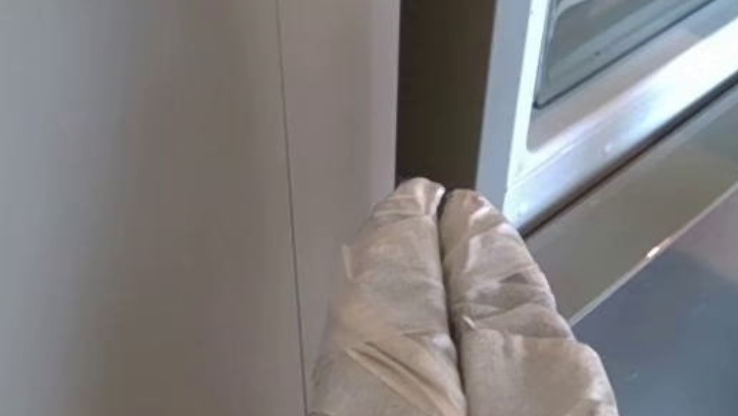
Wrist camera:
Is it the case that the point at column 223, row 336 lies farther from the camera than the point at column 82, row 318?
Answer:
Yes
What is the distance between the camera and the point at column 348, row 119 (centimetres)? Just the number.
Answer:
41.9
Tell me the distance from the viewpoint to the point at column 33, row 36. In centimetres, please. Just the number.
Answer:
28.8
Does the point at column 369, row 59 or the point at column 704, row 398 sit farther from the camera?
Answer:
point at column 704, row 398
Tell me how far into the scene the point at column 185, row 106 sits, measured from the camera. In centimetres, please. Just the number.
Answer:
34.5
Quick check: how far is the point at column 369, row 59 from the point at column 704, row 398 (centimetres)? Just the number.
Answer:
58.4
